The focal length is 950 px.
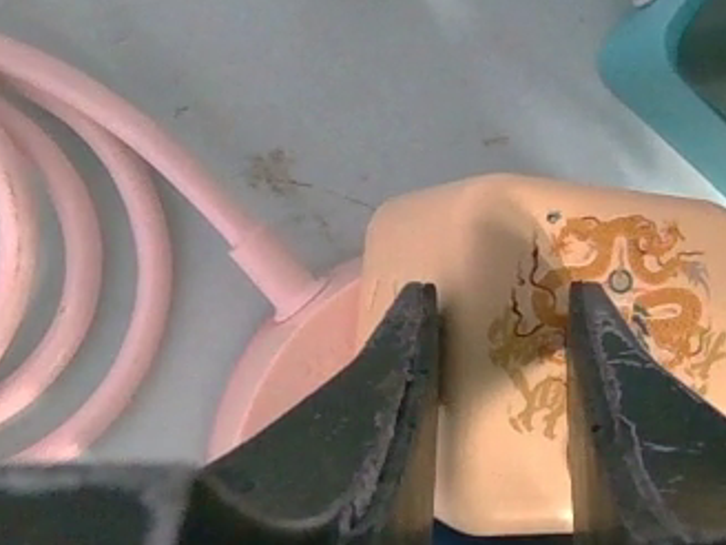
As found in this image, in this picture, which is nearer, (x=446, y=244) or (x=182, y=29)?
(x=446, y=244)

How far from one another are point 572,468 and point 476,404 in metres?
0.018

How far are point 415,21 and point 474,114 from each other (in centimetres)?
2.7

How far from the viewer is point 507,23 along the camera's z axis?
235 millimetres

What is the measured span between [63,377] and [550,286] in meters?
0.119

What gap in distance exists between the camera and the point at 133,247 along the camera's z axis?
0.714 ft

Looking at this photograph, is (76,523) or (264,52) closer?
(76,523)

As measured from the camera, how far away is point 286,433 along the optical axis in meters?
0.092

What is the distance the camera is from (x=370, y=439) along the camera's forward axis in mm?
90

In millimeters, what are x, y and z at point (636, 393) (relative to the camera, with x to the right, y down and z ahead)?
(28, 12, 95)

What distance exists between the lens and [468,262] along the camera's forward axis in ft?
0.462

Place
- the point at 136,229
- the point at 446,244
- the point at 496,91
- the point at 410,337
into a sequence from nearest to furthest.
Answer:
the point at 410,337
the point at 446,244
the point at 136,229
the point at 496,91

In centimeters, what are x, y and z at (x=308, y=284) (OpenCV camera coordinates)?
(-1.1, 0.2, 21.7)

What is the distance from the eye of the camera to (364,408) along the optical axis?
9.7cm

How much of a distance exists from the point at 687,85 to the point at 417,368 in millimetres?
132

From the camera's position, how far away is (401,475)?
95mm

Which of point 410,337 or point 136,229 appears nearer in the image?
point 410,337

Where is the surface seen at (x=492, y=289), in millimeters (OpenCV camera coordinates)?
(20, 2, 142)

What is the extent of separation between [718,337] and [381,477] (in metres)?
0.092

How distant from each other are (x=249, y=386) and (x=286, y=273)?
0.025 m

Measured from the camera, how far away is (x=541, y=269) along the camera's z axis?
144 mm

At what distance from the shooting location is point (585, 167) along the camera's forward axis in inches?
9.52

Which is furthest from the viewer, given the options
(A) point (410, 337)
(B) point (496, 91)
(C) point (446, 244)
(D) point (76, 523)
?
(B) point (496, 91)
